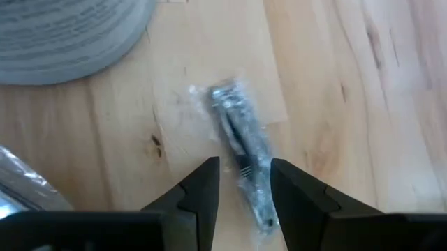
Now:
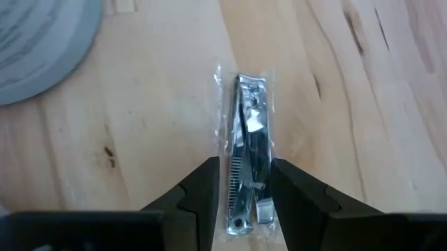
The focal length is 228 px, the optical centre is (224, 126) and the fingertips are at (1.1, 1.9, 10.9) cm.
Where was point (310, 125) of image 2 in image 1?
[336, 129]
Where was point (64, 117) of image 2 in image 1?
[112, 101]
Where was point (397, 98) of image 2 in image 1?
[403, 109]
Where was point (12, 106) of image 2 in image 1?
[57, 85]
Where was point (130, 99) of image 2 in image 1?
[178, 89]
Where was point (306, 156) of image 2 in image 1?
[331, 157]
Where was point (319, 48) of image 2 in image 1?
[346, 59]
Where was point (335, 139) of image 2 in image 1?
[355, 143]
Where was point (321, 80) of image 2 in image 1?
[346, 88]
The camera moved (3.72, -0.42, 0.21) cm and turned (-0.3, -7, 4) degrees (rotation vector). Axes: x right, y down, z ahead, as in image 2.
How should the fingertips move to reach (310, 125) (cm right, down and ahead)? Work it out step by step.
Same point in image 1: (336, 129)
Lens distortion: small
Corrected for the turn = (336, 129) rotated by (0.3, 7, -4) degrees = (373, 119)
Disparity in x = 373 - 310 = 63 px
Pixels from centre = 373 - 224 = 149 px
Depth = (focal length * move right - pixels from centre * move ahead) / disparity = (228 * 3.72 - 149 * 0.21) / 63 = (848.16 - 31.29) / 63 = 816.87 / 63 = 13.0 cm
Right of the camera = (x - centre x) * depth / focal length = (310 - 224) * 13.0 / 228 = 4.9 cm
Down from the camera = (y - centre y) * depth / focal length = (125 - 126) * 13.0 / 228 = -0.1 cm
From the fingertips = (right, down, depth) - fingertips = (4.9, -0.1, 13.0) - (1.1, 1.9, 10.9) = (3.8, -2.0, 2.1) cm
Between the fingers? no
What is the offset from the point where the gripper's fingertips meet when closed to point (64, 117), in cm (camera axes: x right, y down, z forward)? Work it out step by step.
Same point in image 1: (112, 101)
Lens distortion: small
Corrected for the turn = (112, 101) rotated by (0.3, 7, -4) degrees = (143, 108)
Disparity in x = 143 - 64 = 79 px
Pixels from centre = 143 - 224 = -81 px
Depth = (focal length * move right - pixels from centre * move ahead) / disparity = (228 * 3.72 - (-81) * 0.21) / 79 = (848.16 - (-17.01)) / 79 = 865.17 / 79 = 11.0 cm
Right of the camera = (x - centre x) * depth / focal length = (64 - 224) * 11.0 / 228 = -7.7 cm
Down from the camera = (y - centre y) * depth / focal length = (117 - 126) * 11.0 / 228 = -0.4 cm
From the fingertips = (right, down, depth) - fingertips = (-7.7, -0.4, 11.0) - (1.1, 1.9, 10.9) = (-8.8, -2.3, 0.1) cm
Between the fingers? no
